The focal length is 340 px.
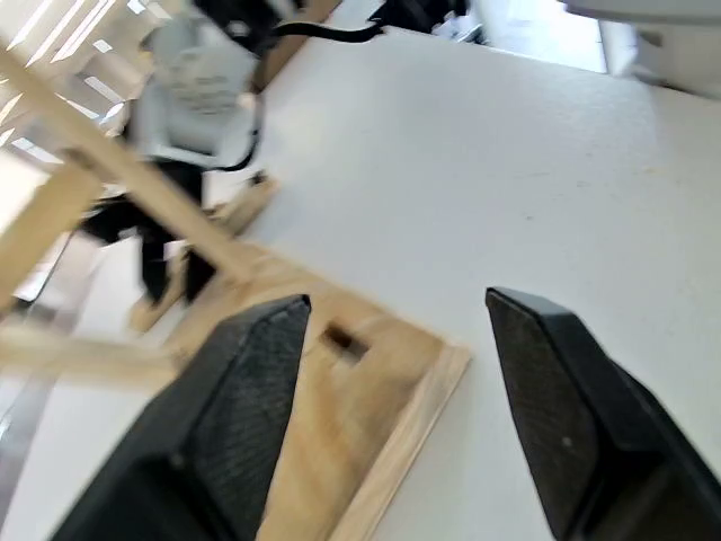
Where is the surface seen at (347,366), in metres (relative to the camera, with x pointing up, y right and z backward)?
(-0.047, -0.019, -0.199)

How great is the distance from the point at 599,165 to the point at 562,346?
17.1 centimetres

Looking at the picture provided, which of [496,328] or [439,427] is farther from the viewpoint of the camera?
[439,427]

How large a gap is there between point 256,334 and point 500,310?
0.059m

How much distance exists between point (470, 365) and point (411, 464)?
0.052m

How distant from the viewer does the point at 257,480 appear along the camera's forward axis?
2.63 inches

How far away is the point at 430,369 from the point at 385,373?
2.6cm

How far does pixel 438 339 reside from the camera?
7.00 inches

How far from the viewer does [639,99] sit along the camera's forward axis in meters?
0.197

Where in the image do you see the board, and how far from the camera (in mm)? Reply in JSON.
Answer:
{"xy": [362, 417], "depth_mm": 177}

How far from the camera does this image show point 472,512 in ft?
0.442

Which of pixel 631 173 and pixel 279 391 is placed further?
pixel 631 173

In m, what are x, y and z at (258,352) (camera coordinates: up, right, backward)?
(-0.013, -0.024, -0.068)

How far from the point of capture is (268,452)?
0.071m

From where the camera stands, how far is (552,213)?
0.187m

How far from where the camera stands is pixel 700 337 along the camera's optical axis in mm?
127

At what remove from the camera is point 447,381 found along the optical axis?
0.535 feet

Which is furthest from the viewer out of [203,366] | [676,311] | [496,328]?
[676,311]
